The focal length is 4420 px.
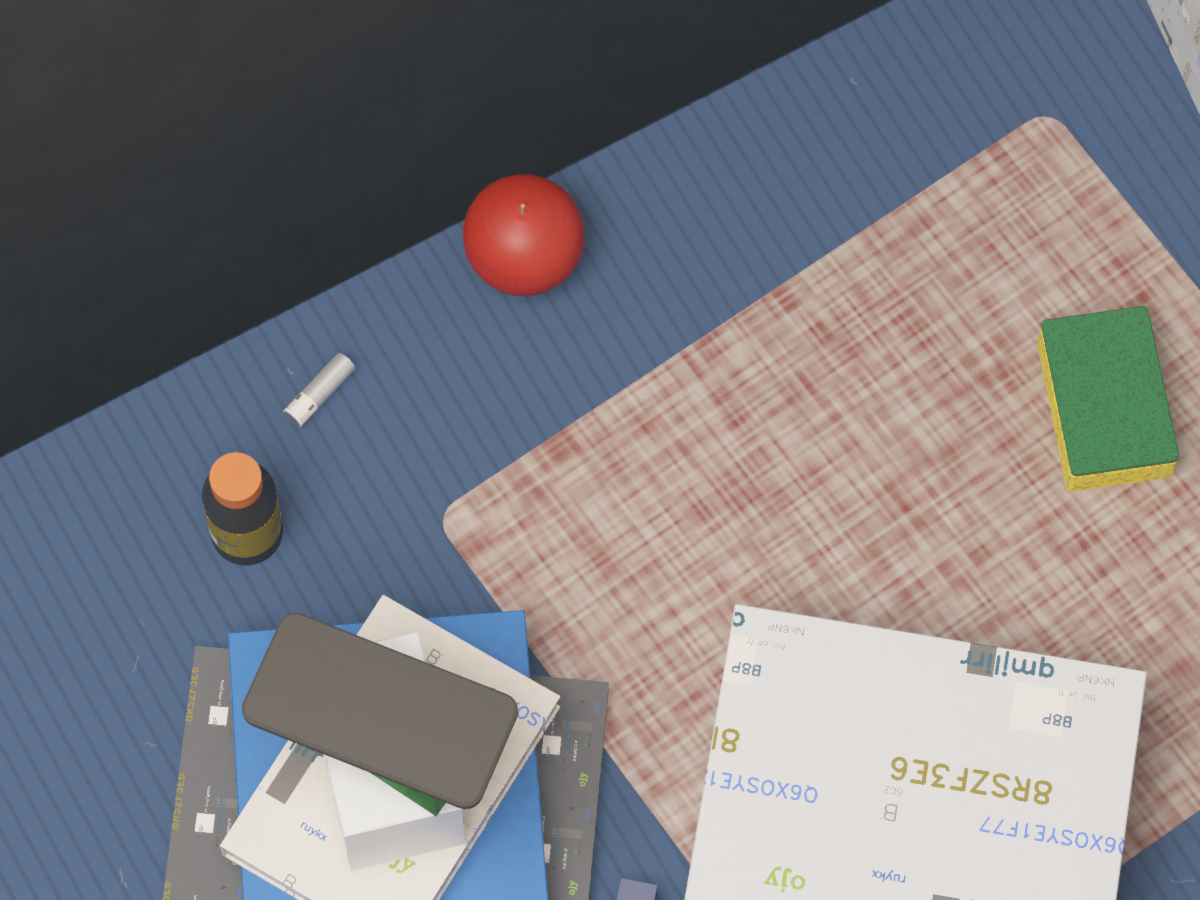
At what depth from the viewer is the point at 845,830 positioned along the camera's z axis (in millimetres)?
2499

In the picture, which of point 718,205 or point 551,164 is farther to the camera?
point 551,164

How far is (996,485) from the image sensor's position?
8.730ft

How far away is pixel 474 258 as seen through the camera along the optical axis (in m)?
2.664

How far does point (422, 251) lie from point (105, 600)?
0.961 ft

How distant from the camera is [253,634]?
8.468ft

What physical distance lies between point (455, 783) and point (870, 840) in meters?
0.255

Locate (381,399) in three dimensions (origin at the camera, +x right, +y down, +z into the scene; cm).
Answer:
(-13.3, -3.1, 267.9)

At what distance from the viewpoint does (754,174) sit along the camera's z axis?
2.733 meters

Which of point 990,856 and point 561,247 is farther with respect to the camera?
point 561,247

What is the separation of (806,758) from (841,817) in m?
0.040

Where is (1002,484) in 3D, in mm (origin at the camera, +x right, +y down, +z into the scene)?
(242, 21, 2661)

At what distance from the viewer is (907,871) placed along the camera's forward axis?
2.491 m

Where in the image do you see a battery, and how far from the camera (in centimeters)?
(319, 389), 266.6 centimeters

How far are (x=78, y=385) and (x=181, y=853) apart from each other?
613 millimetres

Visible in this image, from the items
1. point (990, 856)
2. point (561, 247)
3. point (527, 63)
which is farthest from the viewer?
point (527, 63)

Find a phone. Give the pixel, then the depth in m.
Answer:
(380, 710), 2.411 m

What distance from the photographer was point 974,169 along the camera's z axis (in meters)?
2.734

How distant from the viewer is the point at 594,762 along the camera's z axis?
258.6 cm
